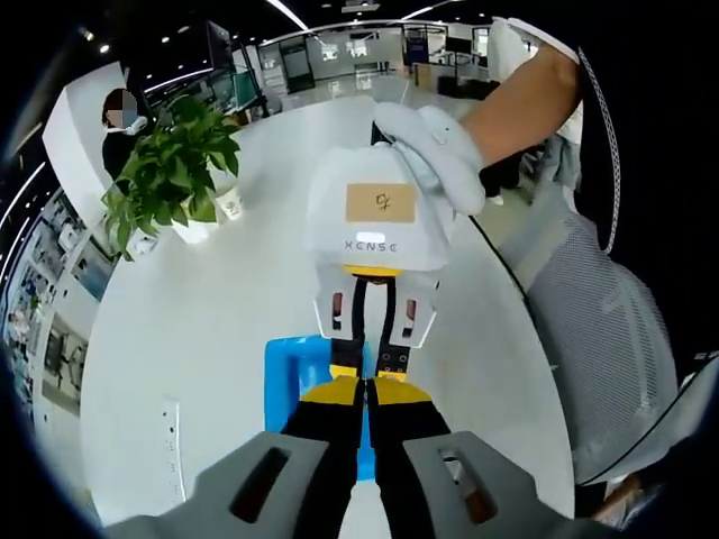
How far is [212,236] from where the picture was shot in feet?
1.633

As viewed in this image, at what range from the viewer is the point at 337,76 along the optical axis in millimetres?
4204

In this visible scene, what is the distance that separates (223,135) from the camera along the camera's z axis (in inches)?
13.87

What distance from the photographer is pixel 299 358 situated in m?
0.296

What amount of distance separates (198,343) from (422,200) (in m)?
0.420

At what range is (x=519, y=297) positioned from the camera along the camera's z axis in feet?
1.010

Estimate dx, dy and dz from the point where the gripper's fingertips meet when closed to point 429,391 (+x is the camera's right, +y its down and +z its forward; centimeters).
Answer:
(7.6, 8.7, 13.9)

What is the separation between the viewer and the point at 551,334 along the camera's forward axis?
0.890 feet

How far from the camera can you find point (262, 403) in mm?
263

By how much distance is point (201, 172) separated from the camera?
37.3 centimetres

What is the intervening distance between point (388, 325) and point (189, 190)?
0.461 metres

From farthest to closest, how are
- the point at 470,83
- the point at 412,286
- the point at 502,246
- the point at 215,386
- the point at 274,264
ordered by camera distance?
1. the point at 470,83
2. the point at 274,264
3. the point at 502,246
4. the point at 215,386
5. the point at 412,286

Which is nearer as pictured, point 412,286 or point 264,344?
point 412,286

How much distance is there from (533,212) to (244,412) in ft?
1.695

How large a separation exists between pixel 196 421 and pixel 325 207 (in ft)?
1.262

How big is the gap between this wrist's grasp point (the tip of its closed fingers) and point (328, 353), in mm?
186

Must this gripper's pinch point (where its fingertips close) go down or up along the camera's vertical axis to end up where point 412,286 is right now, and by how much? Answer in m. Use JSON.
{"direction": "up", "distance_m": 0.048}

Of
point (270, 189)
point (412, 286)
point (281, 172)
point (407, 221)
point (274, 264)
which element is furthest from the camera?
point (281, 172)

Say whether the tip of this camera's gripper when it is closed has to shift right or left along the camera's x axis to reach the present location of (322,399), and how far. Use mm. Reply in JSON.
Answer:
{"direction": "left", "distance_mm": 20}

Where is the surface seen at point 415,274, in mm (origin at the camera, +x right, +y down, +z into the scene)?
(33, 2, 151)

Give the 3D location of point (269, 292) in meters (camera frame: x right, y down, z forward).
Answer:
(-0.159, 0.035, 0.374)

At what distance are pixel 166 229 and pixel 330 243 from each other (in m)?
0.824

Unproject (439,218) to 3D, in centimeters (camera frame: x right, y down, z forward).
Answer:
(3.4, -2.4, 10.2)

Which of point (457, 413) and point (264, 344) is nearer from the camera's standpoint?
point (457, 413)

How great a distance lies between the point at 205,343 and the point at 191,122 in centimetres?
43.8

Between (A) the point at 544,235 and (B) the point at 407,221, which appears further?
(A) the point at 544,235

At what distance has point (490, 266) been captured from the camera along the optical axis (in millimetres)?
349
